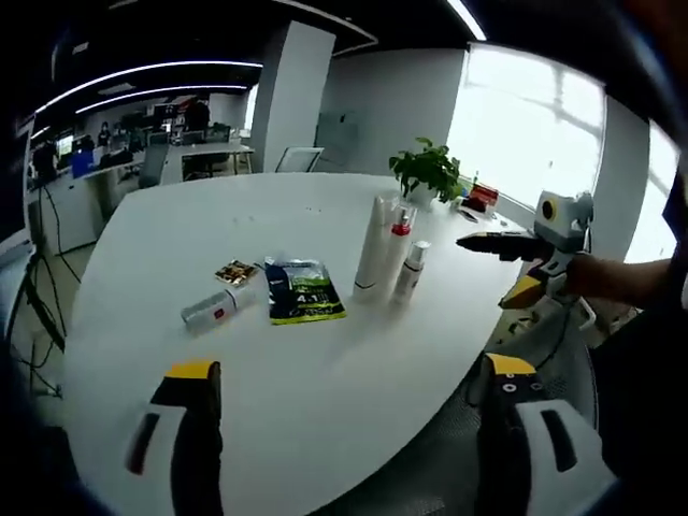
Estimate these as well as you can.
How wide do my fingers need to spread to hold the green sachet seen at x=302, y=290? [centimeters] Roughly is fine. 11
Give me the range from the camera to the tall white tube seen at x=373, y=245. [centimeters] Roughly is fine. 33
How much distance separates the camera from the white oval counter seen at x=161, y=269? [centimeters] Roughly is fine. 34
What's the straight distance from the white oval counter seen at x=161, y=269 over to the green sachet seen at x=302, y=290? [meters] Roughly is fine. 0.30
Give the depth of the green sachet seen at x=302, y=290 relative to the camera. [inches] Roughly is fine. 15
